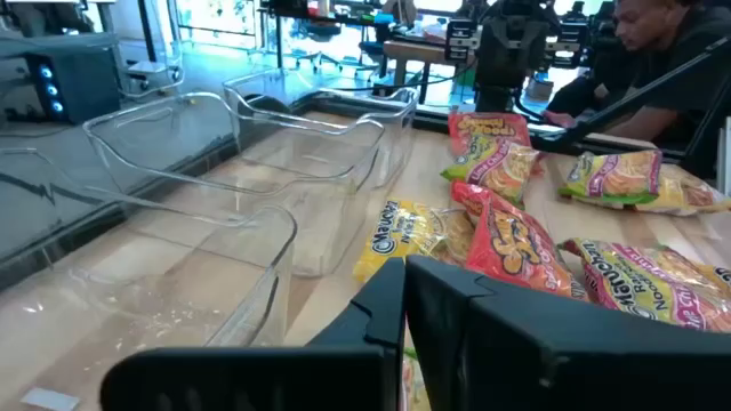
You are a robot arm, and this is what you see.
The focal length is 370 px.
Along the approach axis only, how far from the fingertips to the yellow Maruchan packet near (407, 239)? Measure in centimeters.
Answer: Roughly 21.8 cm.
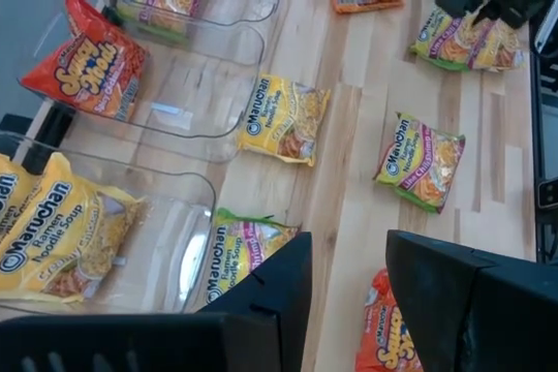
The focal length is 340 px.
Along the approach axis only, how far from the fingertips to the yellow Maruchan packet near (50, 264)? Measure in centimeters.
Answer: Roughly 19.8 cm.
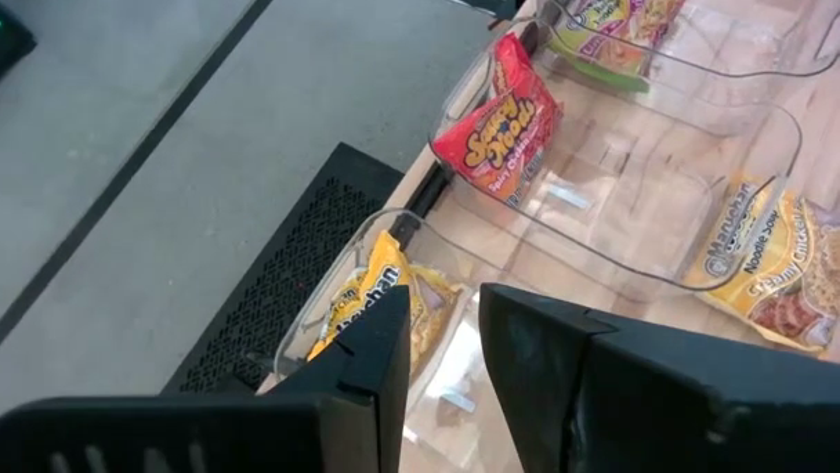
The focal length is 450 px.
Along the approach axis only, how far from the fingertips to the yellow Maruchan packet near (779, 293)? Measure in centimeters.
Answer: Roughly 22.2 cm.
